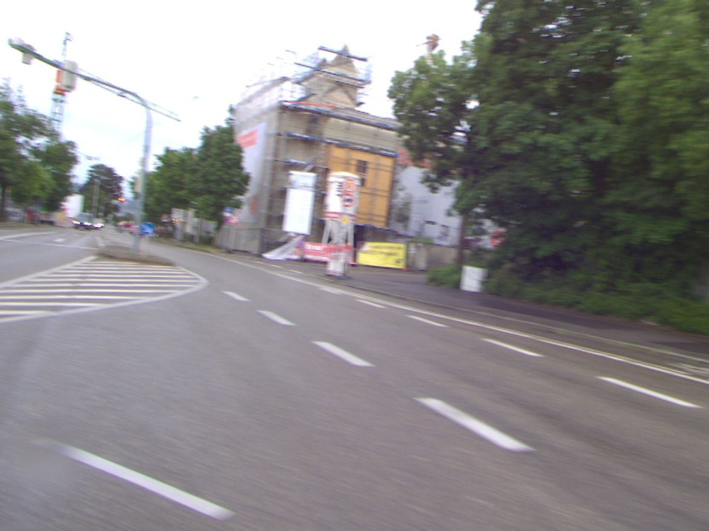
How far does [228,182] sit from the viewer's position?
148ft

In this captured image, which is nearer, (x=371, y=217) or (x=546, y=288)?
(x=546, y=288)

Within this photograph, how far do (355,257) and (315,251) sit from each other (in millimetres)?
6202

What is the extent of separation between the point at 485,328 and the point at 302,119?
37.2 m

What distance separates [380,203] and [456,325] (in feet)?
117

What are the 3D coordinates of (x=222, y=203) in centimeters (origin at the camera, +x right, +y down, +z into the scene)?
(-988, -450, 4535)

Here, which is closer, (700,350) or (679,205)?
(700,350)

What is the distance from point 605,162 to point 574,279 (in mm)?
4130

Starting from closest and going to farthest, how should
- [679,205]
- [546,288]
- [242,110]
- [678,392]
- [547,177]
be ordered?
[678,392]
[679,205]
[547,177]
[546,288]
[242,110]

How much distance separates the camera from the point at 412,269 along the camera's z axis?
4445 centimetres

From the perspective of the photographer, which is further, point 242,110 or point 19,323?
point 242,110

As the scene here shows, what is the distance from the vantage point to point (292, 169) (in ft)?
158

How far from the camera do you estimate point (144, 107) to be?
21989mm

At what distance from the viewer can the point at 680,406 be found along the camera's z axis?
24.6ft

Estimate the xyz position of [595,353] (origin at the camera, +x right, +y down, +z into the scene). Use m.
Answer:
(4.82, 1.69, 11.59)

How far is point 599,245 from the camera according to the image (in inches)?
781

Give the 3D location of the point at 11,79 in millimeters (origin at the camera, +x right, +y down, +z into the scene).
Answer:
(-31403, -16499, 56685)

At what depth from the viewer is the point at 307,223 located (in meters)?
43.4

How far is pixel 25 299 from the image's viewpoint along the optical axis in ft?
31.8

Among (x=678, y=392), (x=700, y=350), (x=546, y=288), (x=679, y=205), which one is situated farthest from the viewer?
(x=546, y=288)

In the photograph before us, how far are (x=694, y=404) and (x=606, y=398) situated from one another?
137 cm

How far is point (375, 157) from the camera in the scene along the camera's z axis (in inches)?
1896

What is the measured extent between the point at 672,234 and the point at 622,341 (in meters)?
5.94
